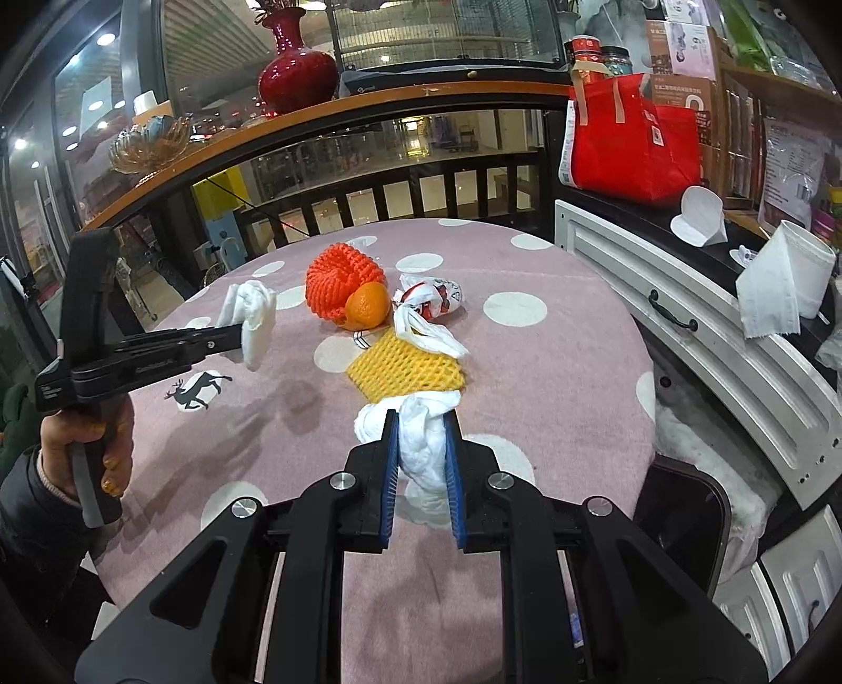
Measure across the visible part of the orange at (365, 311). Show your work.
Actual span ≈ 5.1 cm
Opposite edges: (361, 330), (374, 281)
Span in the image = sqrt((374 - 361)^2 + (330 - 281)^2) = 51 px
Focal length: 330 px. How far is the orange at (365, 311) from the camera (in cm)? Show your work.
Distance from the camera = focal length * actual span / span in the image = 330 * 5.1 / 51 = 33.0 cm
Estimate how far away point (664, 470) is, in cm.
30.9
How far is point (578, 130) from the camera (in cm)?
52.7
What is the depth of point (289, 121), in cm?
46.9
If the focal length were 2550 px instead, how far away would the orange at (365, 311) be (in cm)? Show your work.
Distance from the camera = focal length * actual span / span in the image = 2550 * 5.1 / 51 = 255.0 cm
